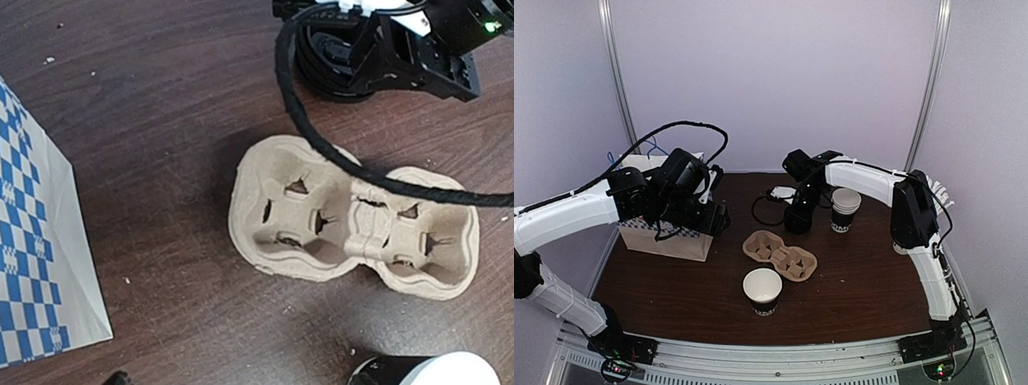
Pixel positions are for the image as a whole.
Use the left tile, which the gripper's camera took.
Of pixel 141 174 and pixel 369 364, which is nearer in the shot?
pixel 369 364

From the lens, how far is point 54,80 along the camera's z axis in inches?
12.83

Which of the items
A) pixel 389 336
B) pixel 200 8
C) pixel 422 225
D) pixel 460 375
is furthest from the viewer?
pixel 200 8

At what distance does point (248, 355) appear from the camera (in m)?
0.28

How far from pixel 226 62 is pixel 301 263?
209 mm

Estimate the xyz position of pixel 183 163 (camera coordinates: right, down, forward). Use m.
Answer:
(-0.063, -0.025, 0.320)

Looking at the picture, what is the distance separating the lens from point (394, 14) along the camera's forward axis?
19.3 centimetres

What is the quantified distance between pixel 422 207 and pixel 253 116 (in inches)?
6.97

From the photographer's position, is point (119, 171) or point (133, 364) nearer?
point (133, 364)

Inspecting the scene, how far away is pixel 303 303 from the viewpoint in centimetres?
30.0

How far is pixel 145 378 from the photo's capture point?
0.27m

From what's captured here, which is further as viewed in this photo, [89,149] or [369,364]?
[89,149]

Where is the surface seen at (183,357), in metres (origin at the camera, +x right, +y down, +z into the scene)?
(-0.056, 0.129, 0.274)

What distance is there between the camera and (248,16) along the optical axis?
0.38 m

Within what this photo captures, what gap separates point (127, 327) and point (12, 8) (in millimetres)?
380

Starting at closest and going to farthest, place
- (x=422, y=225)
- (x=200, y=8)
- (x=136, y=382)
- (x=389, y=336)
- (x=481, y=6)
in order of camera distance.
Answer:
(x=481, y=6)
(x=136, y=382)
(x=389, y=336)
(x=422, y=225)
(x=200, y=8)

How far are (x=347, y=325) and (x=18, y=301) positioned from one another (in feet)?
0.83

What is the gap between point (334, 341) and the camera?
29.4 cm

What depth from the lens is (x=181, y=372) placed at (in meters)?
0.27

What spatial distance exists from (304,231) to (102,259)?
0.553 ft

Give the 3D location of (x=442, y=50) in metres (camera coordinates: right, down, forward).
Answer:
(0.120, -0.091, 0.214)

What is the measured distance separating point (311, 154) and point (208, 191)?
9.1 cm

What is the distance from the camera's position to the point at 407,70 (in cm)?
21.3
